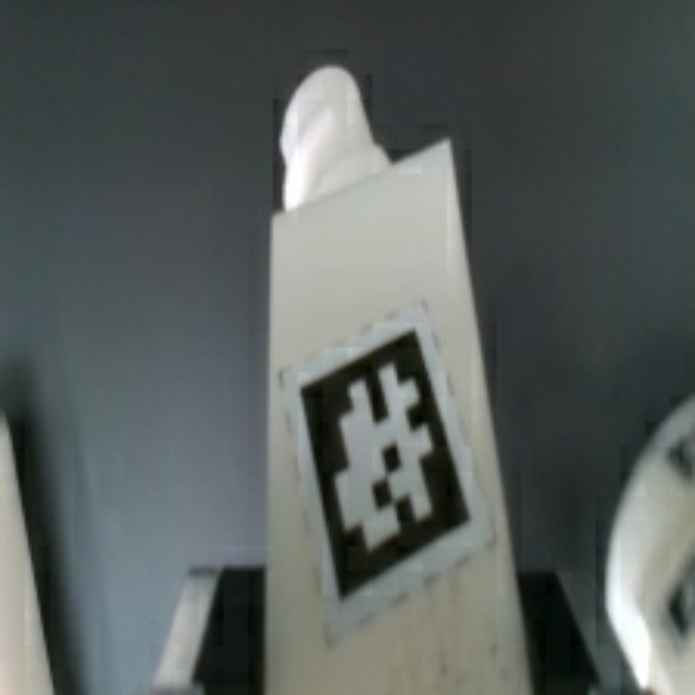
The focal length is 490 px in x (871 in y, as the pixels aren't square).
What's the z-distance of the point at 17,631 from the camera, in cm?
22.7
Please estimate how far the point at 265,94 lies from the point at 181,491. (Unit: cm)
10.6
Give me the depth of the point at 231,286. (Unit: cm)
21.3
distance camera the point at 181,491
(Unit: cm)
22.2
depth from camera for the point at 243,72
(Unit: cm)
20.6
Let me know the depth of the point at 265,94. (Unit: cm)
20.6
